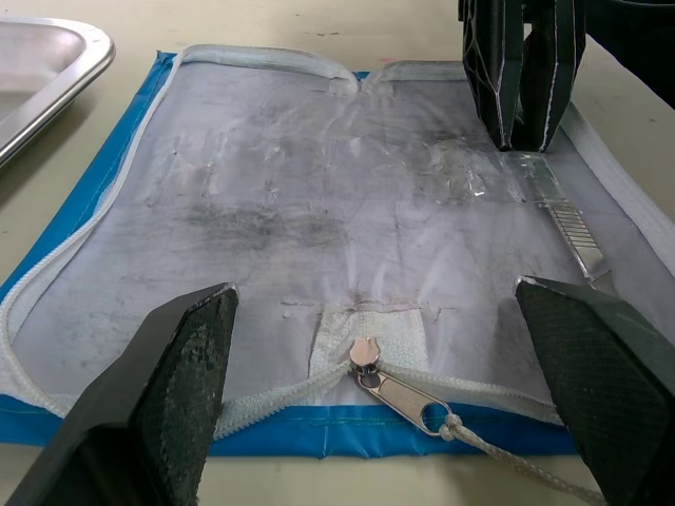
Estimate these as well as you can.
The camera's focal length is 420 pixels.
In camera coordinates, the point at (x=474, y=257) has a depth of 4.4 inches.
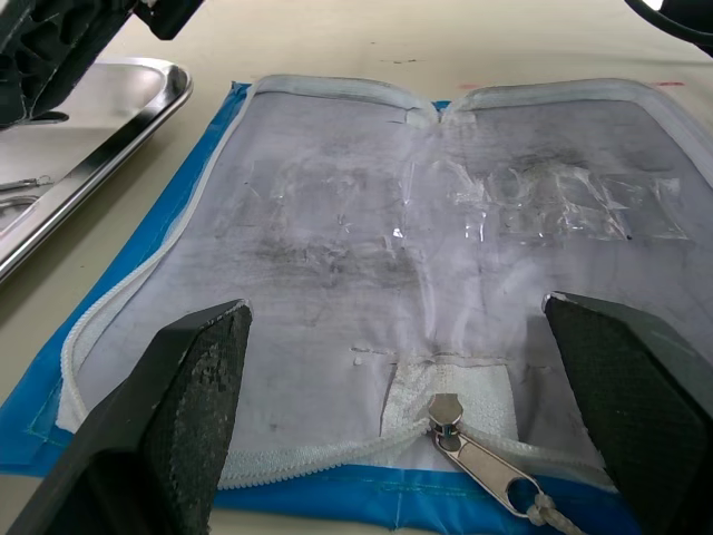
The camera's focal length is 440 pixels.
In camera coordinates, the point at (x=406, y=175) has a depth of 5.7 inches.
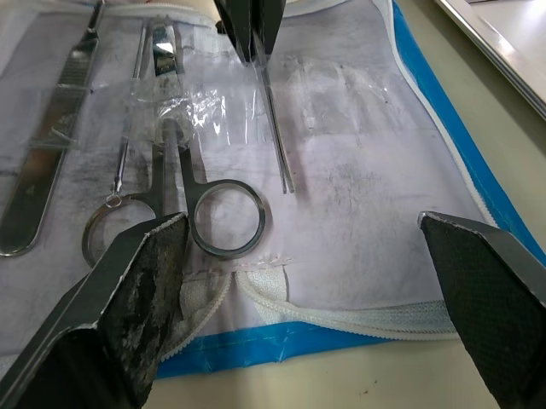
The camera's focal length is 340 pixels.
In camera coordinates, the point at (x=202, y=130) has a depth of 4.6 inches.
